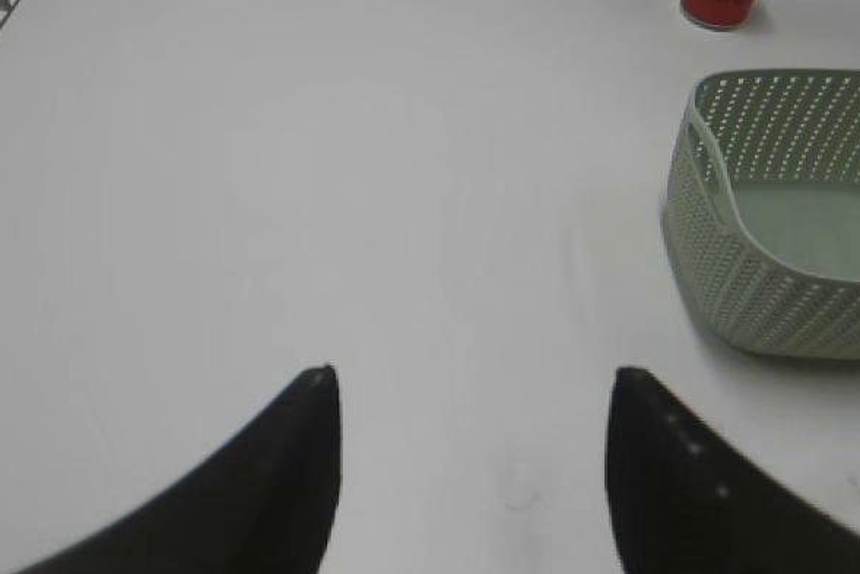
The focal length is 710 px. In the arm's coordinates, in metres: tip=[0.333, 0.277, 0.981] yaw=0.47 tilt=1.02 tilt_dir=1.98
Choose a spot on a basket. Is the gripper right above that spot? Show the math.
Basket: at (800, 244)
Spot straight below the gripper: below the image
Error right in the image ~ 0.220 m
Error up in the image ~ 0.213 m
Image right, in the arm's axes = (cos(yaw), sin(yaw)) = (cos(0.47), sin(0.47)) = (0.892, 0.453)
Image up, in the arm's axes = (-sin(yaw), cos(yaw)) = (-0.453, 0.892)
Move = error right * image right + error up * image up = 0.220 * (0.892, 0.453) + 0.213 * (-0.453, 0.892) = (0.100, 0.290) m
Goal = tip + move = (0.333, 0.277) + (0.100, 0.290) = (0.433, 0.567) m
Length of the move = sqrt(0.100**2 + 0.290**2) = 0.307 m
Lined up (within 0.02 m)? 0.307 >= 0.02, so no
